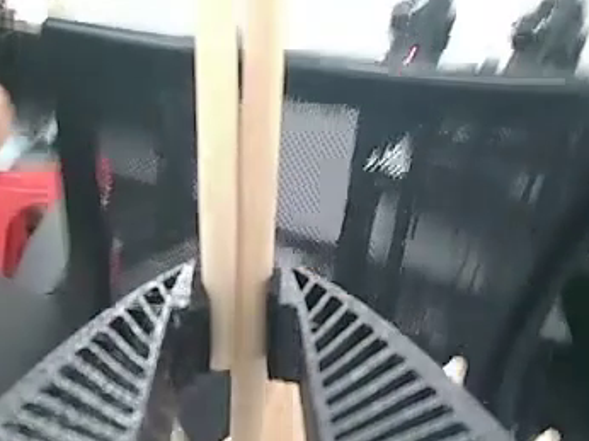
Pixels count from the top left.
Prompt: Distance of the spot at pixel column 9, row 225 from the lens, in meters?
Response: 1.80 m

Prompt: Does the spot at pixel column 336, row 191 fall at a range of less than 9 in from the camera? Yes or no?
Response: no

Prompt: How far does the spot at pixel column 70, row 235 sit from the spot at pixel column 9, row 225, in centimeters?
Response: 130 cm

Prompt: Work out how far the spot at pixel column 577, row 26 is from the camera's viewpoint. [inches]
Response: 46 in

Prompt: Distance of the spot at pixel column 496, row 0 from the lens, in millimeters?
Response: 2072 mm

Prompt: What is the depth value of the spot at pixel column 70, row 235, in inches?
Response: 24 in

